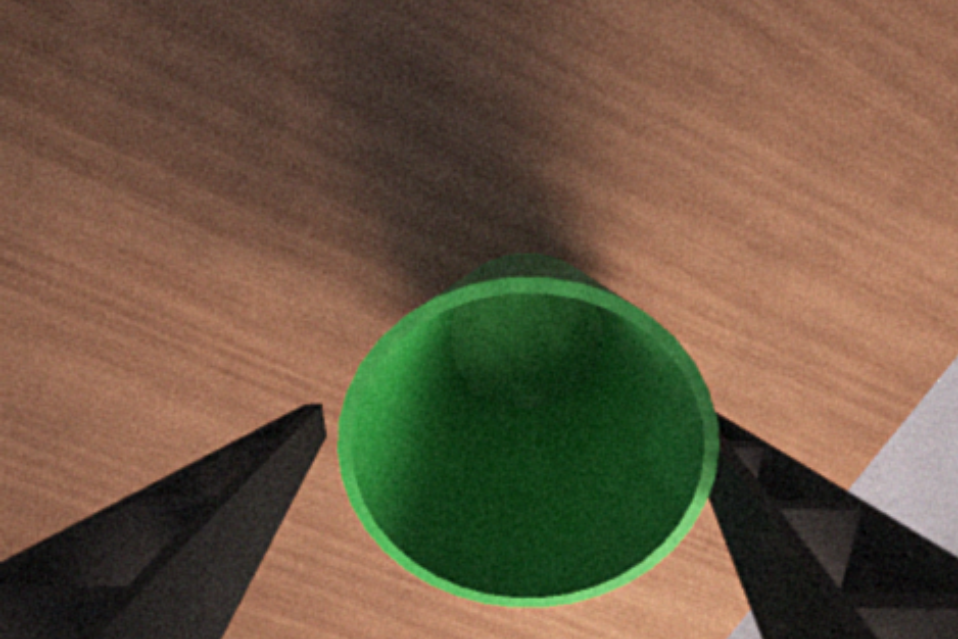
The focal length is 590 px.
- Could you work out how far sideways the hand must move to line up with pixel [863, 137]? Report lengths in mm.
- Right: 107 millimeters.
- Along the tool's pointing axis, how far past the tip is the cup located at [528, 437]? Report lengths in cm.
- Around 3.5 centimeters.
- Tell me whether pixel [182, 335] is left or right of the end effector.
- Left.
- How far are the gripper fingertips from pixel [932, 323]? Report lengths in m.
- Around 0.155 meters.
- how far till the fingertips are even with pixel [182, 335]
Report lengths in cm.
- Around 5.5 centimeters.
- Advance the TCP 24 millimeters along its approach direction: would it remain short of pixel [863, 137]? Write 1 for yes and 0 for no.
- 1
